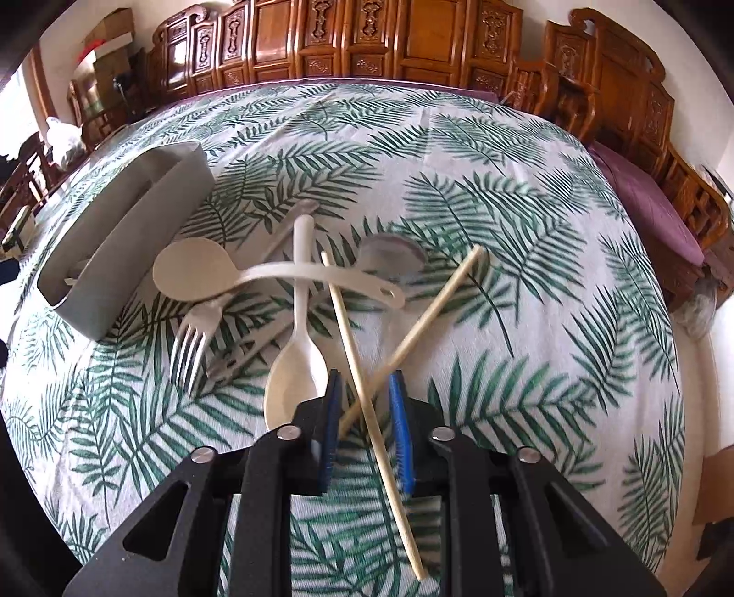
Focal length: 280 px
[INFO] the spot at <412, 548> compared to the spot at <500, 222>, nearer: The spot at <412, 548>.
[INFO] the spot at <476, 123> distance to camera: 33.6 centimeters.
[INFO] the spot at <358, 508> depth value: 11.1 centimeters.
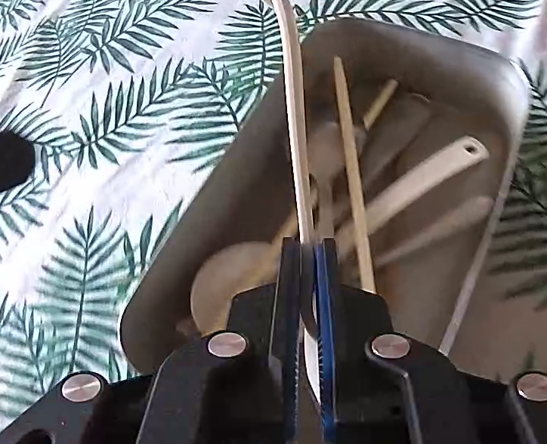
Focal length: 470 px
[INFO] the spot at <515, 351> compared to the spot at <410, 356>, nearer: The spot at <410, 356>.
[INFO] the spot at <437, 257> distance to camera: 21.8 centimeters.
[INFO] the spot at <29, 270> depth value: 26.9 centimeters.
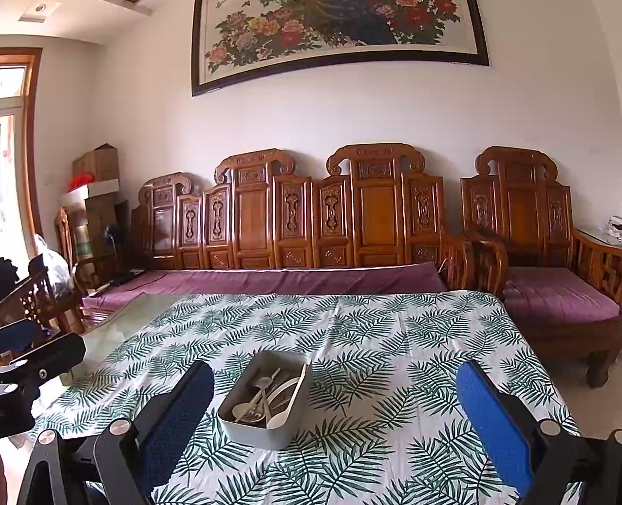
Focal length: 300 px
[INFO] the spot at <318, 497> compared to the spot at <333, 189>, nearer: The spot at <318, 497>.
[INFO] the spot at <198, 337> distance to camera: 76.2 centimeters.
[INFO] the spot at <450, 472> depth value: 30.2 centimeters.
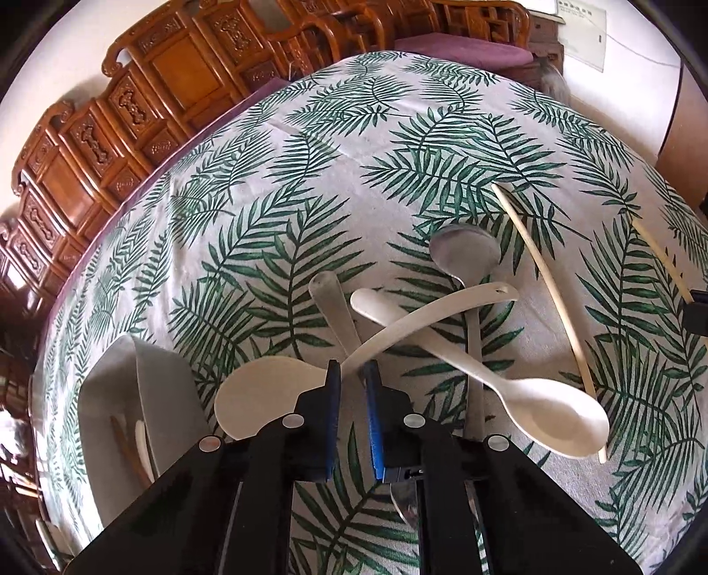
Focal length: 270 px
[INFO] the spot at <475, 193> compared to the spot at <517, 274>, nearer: The spot at <517, 274>.
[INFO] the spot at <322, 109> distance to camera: 28.9 centimeters.
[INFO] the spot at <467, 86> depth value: 24.7 centimeters.
